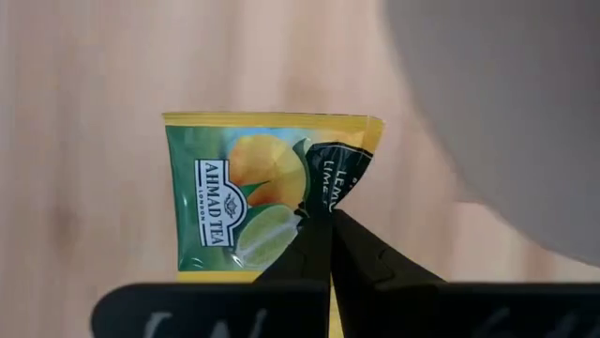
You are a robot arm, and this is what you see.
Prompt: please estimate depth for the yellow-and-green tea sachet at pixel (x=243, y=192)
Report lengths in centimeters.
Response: Approx. 10.4 centimeters

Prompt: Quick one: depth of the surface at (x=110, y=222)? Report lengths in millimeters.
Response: Approx. 131 millimeters

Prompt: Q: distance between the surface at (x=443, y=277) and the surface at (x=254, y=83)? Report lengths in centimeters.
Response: Approx. 13.9 centimeters

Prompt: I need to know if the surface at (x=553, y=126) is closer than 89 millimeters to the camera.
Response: No

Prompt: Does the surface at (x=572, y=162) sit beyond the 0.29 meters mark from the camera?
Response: No

